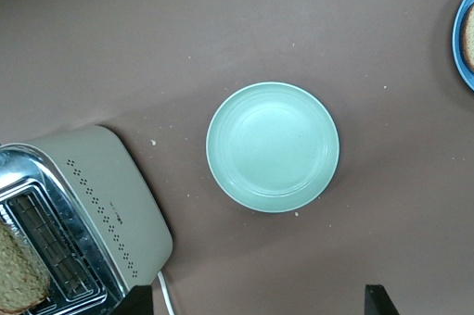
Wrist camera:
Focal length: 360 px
Question: The toaster never gets reached by a sideways scan starting at the image centre if the scan goes which way, left or right?
Answer: Right

Question: Would tapping the toaster from the left move it closer to the middle of the image?
Answer: Yes

